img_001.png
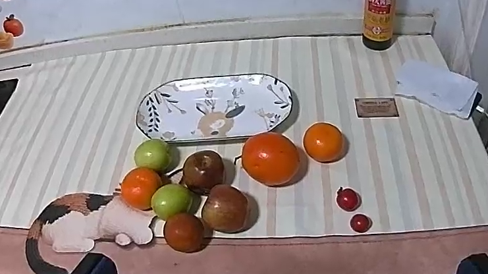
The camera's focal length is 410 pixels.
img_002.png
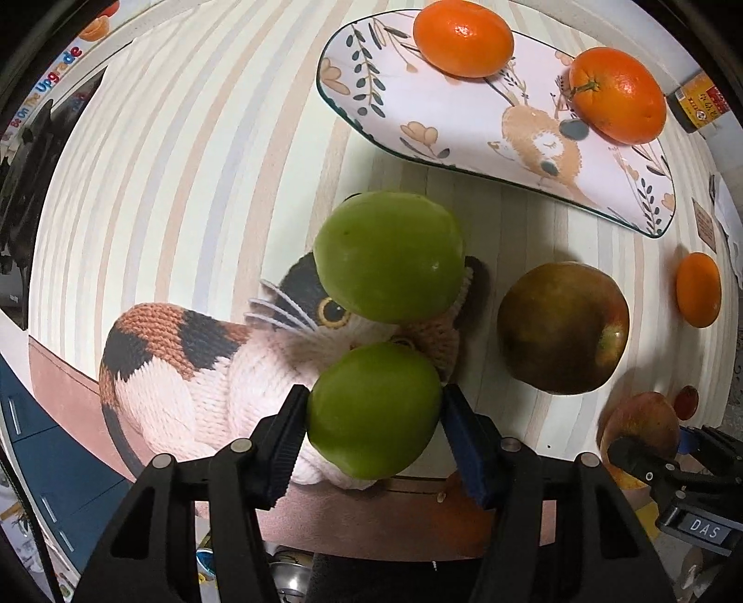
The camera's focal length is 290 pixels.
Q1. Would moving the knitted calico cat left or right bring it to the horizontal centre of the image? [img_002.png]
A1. right

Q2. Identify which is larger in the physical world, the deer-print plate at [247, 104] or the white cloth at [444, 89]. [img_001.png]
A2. the deer-print plate

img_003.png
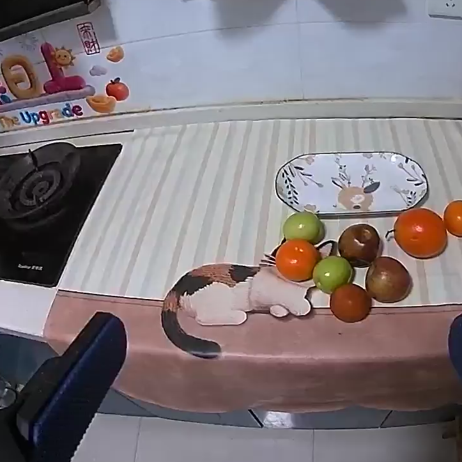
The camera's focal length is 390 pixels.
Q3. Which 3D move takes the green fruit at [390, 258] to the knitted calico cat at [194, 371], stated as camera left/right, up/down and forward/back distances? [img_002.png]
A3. left 4.4 inches; down 2.1 inches; forward 2.0 inches

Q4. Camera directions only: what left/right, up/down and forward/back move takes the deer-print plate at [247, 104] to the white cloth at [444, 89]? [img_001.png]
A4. right 14.3 inches; up 1.2 inches; back 0.6 inches

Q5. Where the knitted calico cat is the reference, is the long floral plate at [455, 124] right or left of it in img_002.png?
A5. right

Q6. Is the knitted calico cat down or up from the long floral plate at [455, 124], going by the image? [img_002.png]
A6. down

